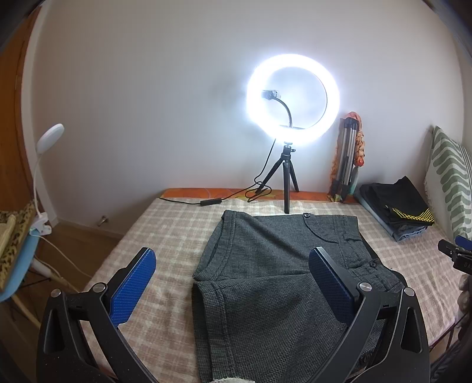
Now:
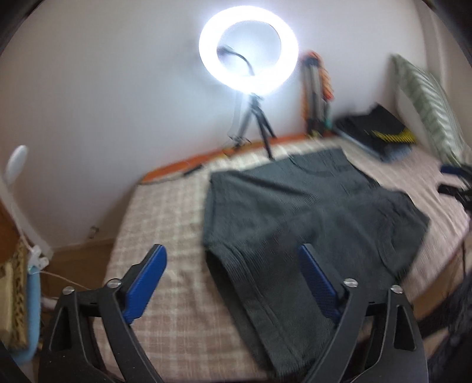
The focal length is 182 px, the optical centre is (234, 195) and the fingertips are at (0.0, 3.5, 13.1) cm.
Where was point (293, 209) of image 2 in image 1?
[287, 268]
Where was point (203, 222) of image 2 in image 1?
[202, 255]
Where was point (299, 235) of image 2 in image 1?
[283, 296]
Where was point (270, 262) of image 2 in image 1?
[247, 312]
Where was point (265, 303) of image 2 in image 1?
[229, 344]
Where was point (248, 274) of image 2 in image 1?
[223, 316]
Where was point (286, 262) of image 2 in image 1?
[262, 317]
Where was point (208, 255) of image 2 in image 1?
[194, 288]
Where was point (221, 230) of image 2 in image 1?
[215, 268]
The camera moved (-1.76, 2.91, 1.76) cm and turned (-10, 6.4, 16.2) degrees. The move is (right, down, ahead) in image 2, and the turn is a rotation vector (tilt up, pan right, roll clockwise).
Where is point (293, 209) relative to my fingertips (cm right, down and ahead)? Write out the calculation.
In image 1: (287, 268)
Lens distortion: too large to triangulate
Depth ≈ 32.5 cm
Right of the camera ≈ 11.0 cm
Down from the camera ≈ 2.6 cm
From the fingertips = (right, down, depth) - fingertips = (11.0, 2.6, 32.5) - (0.0, 3.5, 13.1) = (11.0, -0.9, 19.4) cm
If I closed now, would that point be between the fingertips? no
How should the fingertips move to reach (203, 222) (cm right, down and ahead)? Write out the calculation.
In image 1: (202, 255)
Lens distortion: too large to triangulate
Depth ≈ 34.5 cm
Right of the camera ≈ -5.8 cm
Down from the camera ≈ 5.3 cm
From the fingertips = (right, down, depth) - fingertips = (-5.8, 5.3, 34.5) - (0.0, 3.5, 13.1) = (-5.8, 1.8, 21.4) cm
If I closed now, would that point be between the fingertips? no
